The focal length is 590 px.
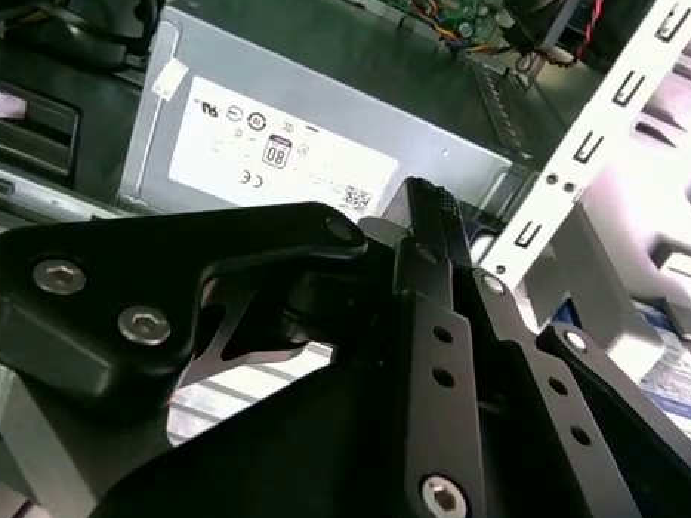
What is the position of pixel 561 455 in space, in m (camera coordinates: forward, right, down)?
(0.076, 0.029, 0.026)

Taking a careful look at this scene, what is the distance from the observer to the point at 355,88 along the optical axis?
0.668ft

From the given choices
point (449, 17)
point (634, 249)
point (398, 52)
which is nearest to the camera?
point (398, 52)

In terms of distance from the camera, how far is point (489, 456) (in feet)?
0.273

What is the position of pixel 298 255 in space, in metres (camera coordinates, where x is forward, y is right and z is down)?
(0.109, -0.009, -0.001)

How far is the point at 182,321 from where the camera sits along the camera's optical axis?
7.9cm

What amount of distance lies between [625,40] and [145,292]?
162 mm

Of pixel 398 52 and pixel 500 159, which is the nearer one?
pixel 500 159

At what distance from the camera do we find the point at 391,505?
61 millimetres

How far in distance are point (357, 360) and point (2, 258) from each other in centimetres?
5.1

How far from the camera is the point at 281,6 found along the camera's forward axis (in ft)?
0.836

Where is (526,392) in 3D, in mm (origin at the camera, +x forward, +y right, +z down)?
(90, 28, 21)

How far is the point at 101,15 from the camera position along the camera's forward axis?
34.2 centimetres

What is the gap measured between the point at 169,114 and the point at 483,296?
0.472ft

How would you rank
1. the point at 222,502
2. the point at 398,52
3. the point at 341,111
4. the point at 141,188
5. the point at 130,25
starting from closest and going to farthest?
the point at 222,502 → the point at 341,111 → the point at 141,188 → the point at 398,52 → the point at 130,25

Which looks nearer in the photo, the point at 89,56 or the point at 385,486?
the point at 385,486

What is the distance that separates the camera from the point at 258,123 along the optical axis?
8.34 inches

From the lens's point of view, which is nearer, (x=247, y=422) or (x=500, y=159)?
(x=247, y=422)

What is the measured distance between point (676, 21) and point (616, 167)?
21.3 centimetres

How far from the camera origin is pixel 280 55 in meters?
0.198

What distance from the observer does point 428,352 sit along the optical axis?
0.284ft

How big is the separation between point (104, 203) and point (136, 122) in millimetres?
37

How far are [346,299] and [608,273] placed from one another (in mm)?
240
